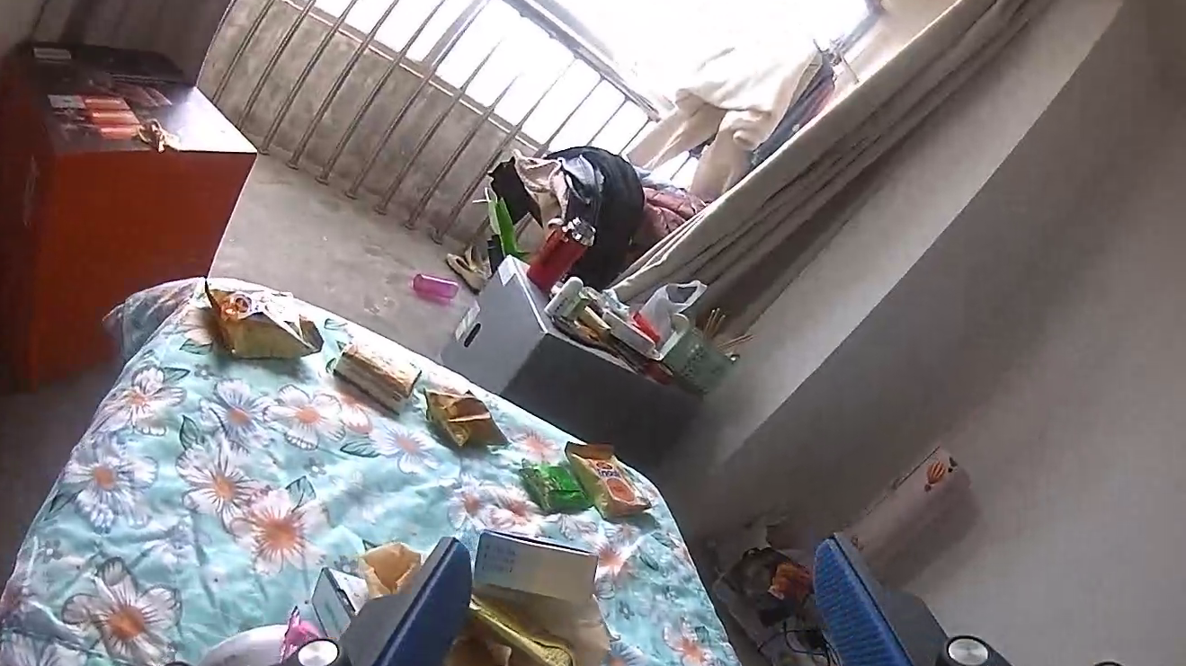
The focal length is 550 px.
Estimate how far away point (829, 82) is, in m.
1.830
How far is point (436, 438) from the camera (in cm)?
46.8
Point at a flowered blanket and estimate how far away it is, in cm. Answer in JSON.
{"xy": [219, 478], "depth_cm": 27.3}
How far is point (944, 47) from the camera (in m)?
1.217
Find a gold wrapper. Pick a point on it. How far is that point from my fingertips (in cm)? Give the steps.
Where the fingertips would meet: pixel (645, 547), depth ~ 13.1 cm
Gold wrapper: pixel (459, 413), depth ~ 49.3 cm
Forward = object depth - fingertip depth = 49.3 - 13.1 = 36.2 cm
Right of the fingertips ~ -17.3 cm
Down from the fingertips ~ -2.5 cm
Total distance = sqrt(forward**2 + right**2 + down**2) = sqrt(36.2**2 + (-17.3)**2 + (-2.5)**2) = 40.2 cm
